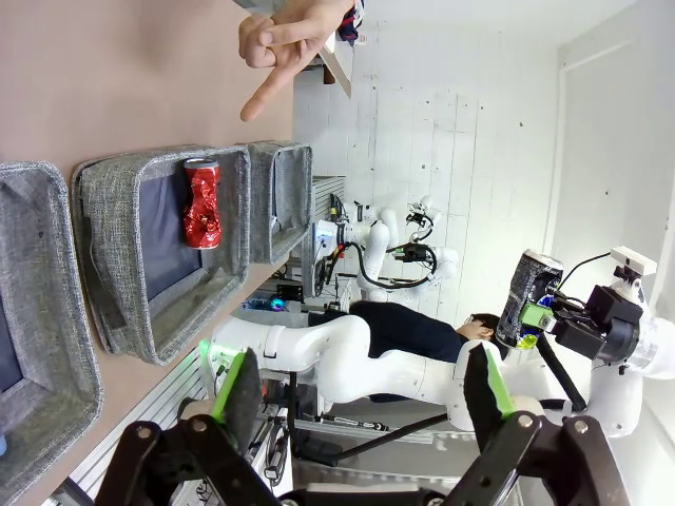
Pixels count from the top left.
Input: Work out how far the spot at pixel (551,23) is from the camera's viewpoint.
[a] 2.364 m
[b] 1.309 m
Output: [a] 2.364 m
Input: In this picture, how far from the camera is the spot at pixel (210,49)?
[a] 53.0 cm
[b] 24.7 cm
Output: [a] 53.0 cm
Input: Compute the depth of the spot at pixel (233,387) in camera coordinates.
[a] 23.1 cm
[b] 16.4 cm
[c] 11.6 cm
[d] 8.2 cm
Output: [c] 11.6 cm
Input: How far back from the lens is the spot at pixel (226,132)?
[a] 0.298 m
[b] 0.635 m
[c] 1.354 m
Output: [b] 0.635 m
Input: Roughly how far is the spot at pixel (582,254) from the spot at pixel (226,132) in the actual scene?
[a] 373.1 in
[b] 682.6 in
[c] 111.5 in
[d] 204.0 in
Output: [c] 111.5 in
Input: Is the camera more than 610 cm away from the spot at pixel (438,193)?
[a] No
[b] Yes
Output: [a] No
